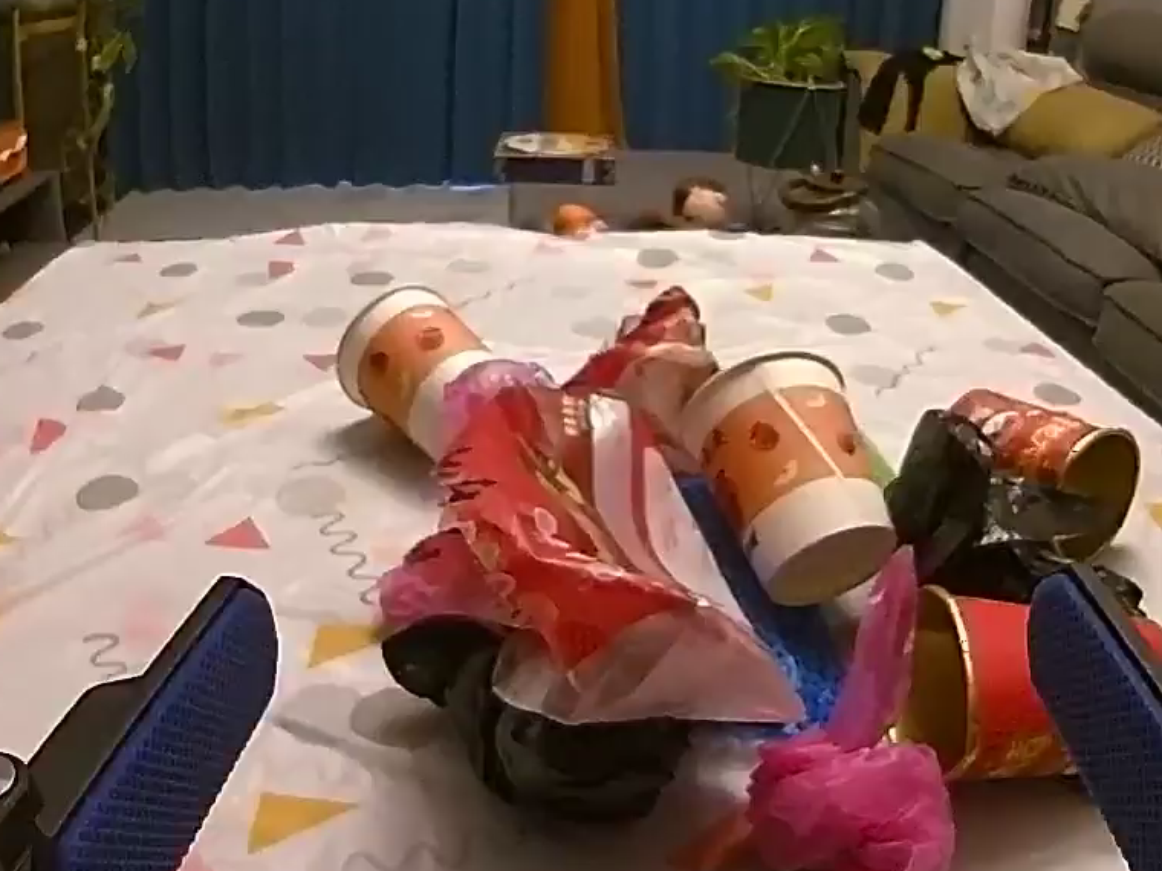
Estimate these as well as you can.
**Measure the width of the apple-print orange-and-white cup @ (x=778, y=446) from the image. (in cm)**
5.8 cm.

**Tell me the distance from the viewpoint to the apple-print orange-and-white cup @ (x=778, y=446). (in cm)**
34.5 cm.

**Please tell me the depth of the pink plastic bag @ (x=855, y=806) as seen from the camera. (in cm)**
22.1 cm.

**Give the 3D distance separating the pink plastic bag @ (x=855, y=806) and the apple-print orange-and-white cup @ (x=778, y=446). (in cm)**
14.9 cm.

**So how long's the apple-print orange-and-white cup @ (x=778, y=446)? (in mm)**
97 mm.

